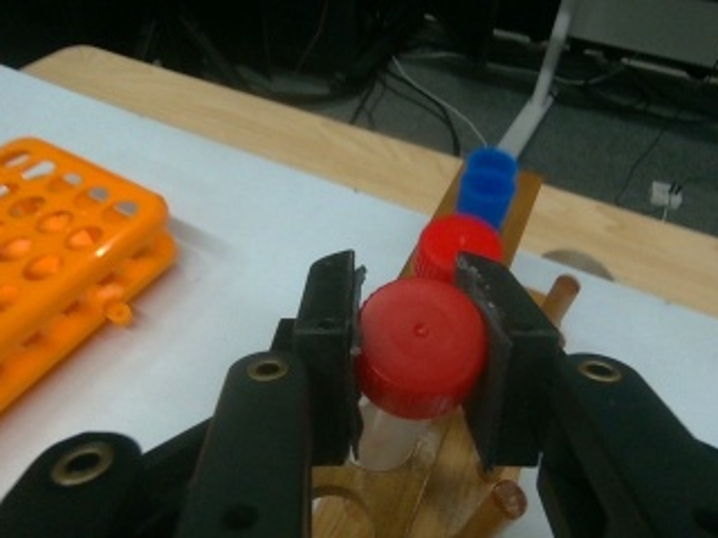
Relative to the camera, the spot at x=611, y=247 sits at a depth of 33.2 cm.
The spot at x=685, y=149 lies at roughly 146.1 cm from the camera.
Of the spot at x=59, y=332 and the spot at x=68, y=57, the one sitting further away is the spot at x=68, y=57.
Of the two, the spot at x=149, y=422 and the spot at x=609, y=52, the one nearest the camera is the spot at x=149, y=422.
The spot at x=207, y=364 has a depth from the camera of 24.5 cm.
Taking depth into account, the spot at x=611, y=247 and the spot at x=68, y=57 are 54.6 cm apart.
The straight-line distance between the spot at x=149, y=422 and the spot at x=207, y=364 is 3.7 cm.
